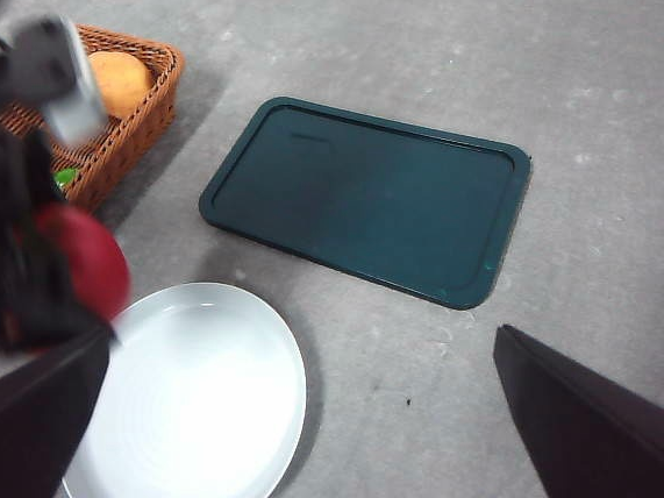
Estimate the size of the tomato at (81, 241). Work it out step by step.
Real span ≈ 6.6 cm
Edge pixels: (60, 204), (120, 309)
Span in pixels = sqrt((120 - 60)^2 + (309 - 204)^2) = 121 px
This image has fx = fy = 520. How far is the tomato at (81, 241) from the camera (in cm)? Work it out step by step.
Depth = focal length * real span / span in pixels = 520 * 6.6 / 121 = 28.4 cm
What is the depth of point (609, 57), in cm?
50.5
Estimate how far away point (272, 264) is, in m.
0.445
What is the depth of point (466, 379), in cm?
36.7
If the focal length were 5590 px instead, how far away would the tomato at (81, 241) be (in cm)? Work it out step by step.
Depth = focal length * real span / span in pixels = 5590 * 6.6 / 121 = 304.9 cm
